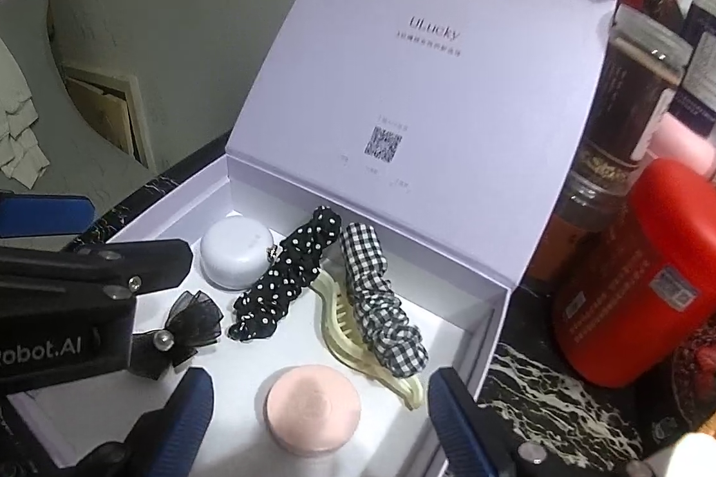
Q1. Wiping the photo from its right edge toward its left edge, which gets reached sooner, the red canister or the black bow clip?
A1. The red canister.

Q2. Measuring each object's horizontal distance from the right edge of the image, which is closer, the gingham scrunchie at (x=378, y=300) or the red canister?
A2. The red canister.

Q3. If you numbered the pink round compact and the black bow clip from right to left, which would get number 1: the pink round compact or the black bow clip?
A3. The pink round compact.

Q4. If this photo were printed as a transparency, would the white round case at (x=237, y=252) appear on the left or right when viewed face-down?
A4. Right.

